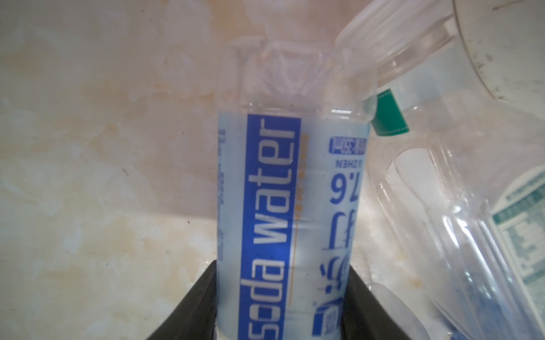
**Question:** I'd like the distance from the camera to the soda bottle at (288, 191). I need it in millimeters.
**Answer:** 60 millimetres

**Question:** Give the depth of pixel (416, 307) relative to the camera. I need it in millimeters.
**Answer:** 138 millimetres

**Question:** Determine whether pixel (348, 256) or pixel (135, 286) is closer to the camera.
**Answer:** pixel (348, 256)

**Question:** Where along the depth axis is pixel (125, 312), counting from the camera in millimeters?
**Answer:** 126 millimetres

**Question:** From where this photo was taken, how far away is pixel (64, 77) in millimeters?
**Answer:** 103 millimetres

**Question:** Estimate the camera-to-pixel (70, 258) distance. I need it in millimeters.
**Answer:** 118 millimetres

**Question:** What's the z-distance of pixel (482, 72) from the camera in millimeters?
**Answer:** 112 millimetres

